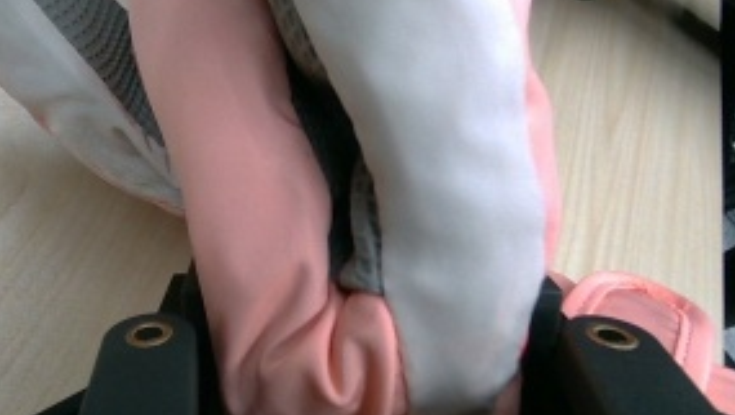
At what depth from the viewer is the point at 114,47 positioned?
8.0cm

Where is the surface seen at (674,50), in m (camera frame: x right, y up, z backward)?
(0.150, 0.078, -0.298)

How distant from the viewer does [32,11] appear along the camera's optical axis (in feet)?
0.240

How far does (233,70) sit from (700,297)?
0.225 m

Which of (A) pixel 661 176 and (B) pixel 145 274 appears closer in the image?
(B) pixel 145 274

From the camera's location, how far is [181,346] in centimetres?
6.8

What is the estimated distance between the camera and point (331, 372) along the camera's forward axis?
6.9cm

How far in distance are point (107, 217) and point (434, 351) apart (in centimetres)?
9.0

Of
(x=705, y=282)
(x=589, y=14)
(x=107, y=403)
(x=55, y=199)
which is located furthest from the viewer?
(x=589, y=14)

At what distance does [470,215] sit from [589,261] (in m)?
0.156

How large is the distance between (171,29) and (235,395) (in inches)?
1.87

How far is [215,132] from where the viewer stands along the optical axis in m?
0.068

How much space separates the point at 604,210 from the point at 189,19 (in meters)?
0.192

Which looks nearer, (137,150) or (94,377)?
(94,377)

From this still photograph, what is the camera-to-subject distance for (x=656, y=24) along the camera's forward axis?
0.299 meters

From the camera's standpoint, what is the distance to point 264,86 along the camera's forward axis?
69mm

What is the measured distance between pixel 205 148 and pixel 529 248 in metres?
0.042

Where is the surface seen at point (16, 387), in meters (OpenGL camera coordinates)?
(-0.071, -0.036, -0.104)

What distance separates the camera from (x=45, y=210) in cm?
11.9

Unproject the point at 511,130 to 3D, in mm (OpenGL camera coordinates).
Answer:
(16, 9, -67)

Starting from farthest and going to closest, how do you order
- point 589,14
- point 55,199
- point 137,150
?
1. point 589,14
2. point 55,199
3. point 137,150

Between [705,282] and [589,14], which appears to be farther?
[589,14]

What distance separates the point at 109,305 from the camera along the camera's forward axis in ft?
0.391
